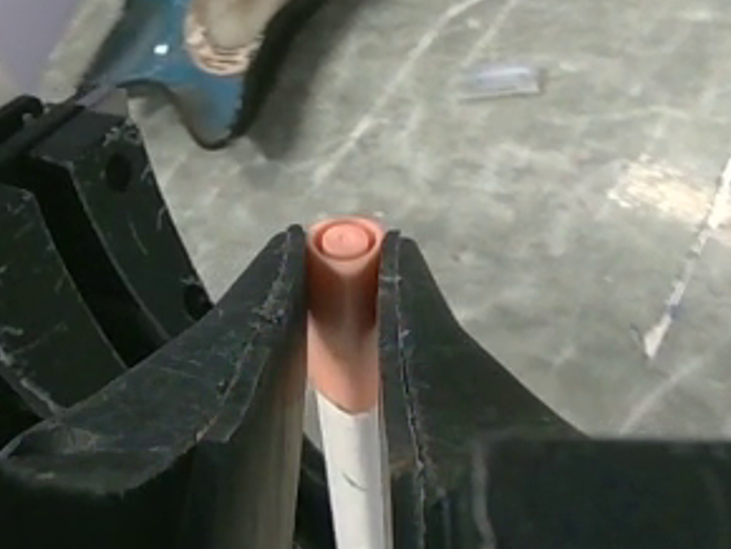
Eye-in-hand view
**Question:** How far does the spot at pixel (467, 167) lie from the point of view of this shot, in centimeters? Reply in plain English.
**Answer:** From the viewpoint of this photo, the spot at pixel (467, 167) is 43.3 centimeters away.

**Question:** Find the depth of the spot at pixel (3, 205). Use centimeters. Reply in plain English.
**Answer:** The spot at pixel (3, 205) has a depth from the camera of 17.6 centimeters.

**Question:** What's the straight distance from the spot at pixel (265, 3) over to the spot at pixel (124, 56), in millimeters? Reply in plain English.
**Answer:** The real-world distance between the spot at pixel (265, 3) and the spot at pixel (124, 56) is approximately 97 millimeters.

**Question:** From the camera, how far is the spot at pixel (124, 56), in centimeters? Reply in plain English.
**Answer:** In this image, the depth of the spot at pixel (124, 56) is roughly 57.8 centimeters.

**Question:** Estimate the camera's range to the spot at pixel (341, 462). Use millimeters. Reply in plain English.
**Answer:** The estimated depth of the spot at pixel (341, 462) from the camera is 173 millimeters.

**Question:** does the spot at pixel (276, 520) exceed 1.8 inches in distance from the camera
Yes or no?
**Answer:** yes

